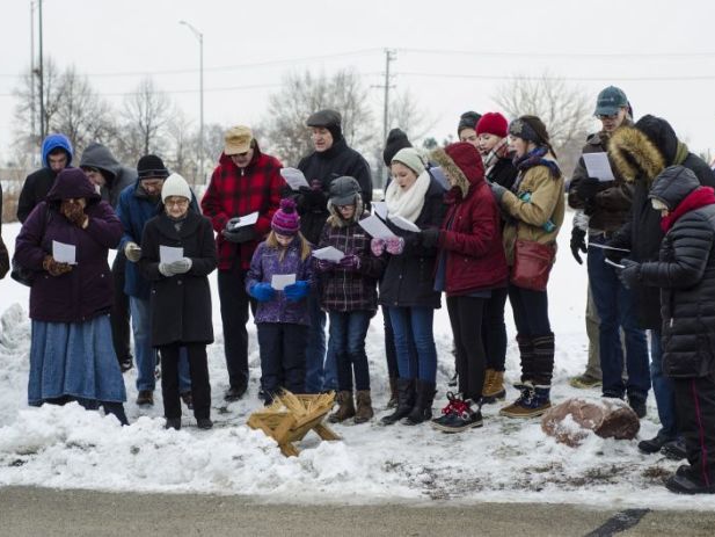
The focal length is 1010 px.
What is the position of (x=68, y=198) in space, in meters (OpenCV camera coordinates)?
(-2.28, -0.55, 7.96)

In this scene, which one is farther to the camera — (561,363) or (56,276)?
(561,363)

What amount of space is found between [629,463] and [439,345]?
3.96 meters

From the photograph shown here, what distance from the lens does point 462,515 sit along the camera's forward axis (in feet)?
18.6

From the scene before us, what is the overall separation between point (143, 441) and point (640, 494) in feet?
10.8

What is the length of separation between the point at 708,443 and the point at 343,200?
354 cm

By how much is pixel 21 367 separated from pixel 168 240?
8.63 ft

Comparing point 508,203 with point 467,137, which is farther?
point 467,137

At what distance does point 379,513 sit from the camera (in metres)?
5.74

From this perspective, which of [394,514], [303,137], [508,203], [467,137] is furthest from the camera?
[303,137]

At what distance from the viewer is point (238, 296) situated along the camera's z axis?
30.4ft

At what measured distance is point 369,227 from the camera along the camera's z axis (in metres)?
7.60

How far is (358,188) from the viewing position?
837cm

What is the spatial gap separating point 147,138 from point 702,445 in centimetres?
6079

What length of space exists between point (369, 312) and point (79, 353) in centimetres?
236

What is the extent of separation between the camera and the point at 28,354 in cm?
1012

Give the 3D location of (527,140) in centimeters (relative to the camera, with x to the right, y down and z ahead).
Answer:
(137, -102, 809)

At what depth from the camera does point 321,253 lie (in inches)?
316

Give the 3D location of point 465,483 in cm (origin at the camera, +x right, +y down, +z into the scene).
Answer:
(69, 137, 646)

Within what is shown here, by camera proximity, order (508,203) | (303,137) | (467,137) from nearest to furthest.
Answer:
(508,203), (467,137), (303,137)

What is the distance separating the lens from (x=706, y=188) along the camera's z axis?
604 centimetres

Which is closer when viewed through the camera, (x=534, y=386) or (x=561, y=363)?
(x=534, y=386)

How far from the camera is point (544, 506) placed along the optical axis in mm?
5811
